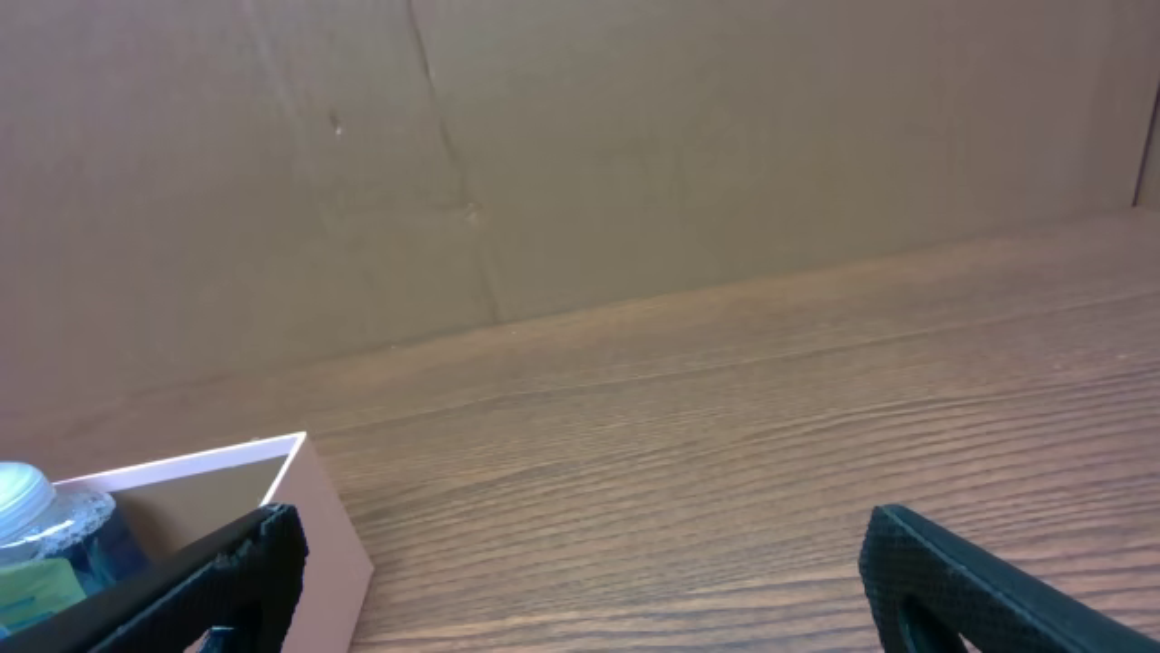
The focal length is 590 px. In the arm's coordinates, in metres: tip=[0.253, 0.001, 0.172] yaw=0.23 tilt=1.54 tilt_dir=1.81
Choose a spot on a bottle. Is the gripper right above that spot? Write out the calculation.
Bottle: pixel (69, 552)
Spot straight below the gripper: below the picture
Offset right in the picture: about -0.268 m
Offset up in the picture: about 0.128 m
Picture right, in the arm's axes = (cos(yaw), sin(yaw)) = (cos(0.23), sin(0.23)) = (0.974, 0.228)
Picture up, in the arm's axes = (-sin(yaw), cos(yaw)) = (-0.228, 0.974)
Move = offset right * picture right + offset up * picture up = -0.268 * (0.974, 0.228) + 0.128 * (-0.228, 0.974) = (-0.290, 0.064) m
New position = tip + move = (0.253, 0.001) + (-0.290, 0.064) = (-0.037, 0.065) m
Distance to move = sqrt((-0.290)^2 + 0.064^2) = 0.297 m
Lined up (within 0.02 m)? 0.297 >= 0.02, so no
